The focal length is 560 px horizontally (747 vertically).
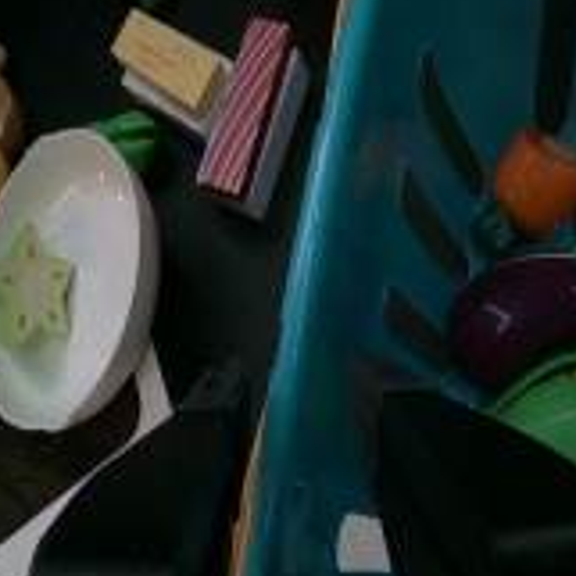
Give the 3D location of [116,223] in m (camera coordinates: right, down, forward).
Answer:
(-0.098, -0.027, 0.317)

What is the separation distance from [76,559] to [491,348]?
8.11 inches

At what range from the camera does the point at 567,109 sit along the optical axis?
258mm

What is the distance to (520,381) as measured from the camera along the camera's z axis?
242 mm

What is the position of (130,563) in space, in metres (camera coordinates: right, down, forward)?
(-0.020, 0.026, 0.070)

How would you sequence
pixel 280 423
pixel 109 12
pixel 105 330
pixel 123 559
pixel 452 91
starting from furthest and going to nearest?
pixel 109 12 → pixel 105 330 → pixel 452 91 → pixel 280 423 → pixel 123 559

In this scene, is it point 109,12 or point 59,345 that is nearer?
point 59,345

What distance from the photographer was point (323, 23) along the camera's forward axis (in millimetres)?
349

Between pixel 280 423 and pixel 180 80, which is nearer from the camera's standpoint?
pixel 280 423

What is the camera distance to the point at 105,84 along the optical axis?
0.40m

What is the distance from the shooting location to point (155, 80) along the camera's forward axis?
1.130 feet

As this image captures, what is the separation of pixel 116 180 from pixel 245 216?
0.07 metres

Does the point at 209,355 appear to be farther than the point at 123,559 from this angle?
Yes

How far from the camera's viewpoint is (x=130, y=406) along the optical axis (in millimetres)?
316

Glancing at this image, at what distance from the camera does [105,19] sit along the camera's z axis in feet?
1.38

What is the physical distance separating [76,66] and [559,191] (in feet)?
1.11

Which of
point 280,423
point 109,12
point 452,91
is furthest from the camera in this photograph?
point 109,12

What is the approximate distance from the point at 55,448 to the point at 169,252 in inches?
4.40

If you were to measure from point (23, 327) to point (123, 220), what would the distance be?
0.07 metres

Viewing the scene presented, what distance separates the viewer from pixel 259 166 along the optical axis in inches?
12.51

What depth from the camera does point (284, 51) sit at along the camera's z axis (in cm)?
32.1

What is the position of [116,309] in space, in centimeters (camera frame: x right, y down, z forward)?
(-9.6, 0.9, 31.0)

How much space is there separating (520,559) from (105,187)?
0.29 meters
